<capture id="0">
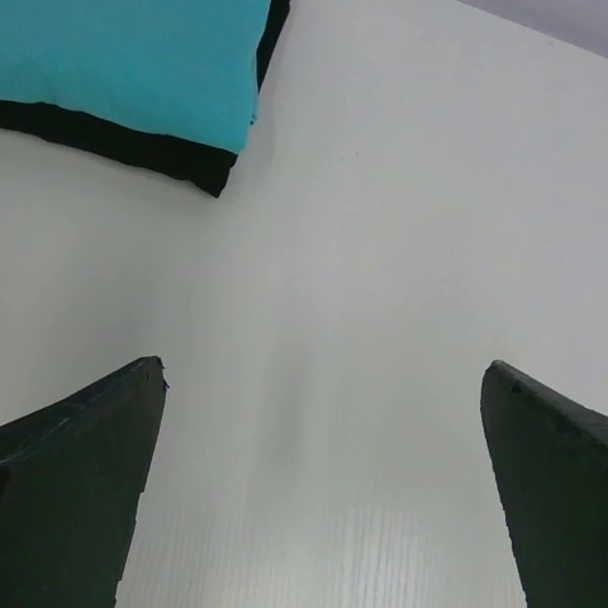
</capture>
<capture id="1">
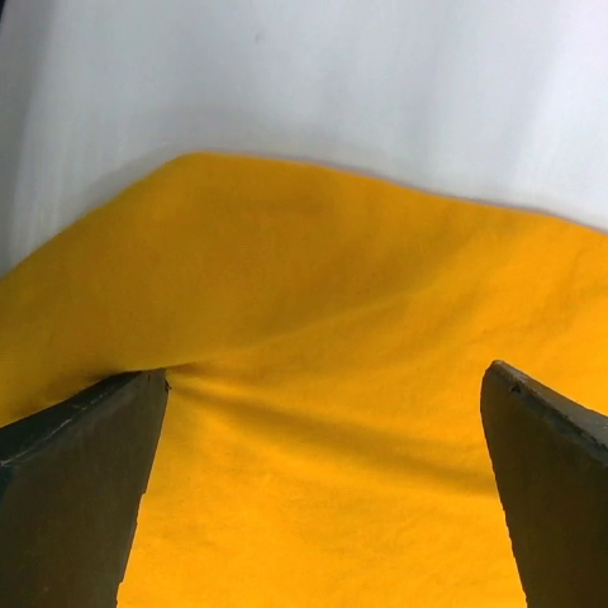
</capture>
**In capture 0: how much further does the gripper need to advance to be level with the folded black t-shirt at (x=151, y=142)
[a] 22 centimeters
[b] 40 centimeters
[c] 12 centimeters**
a

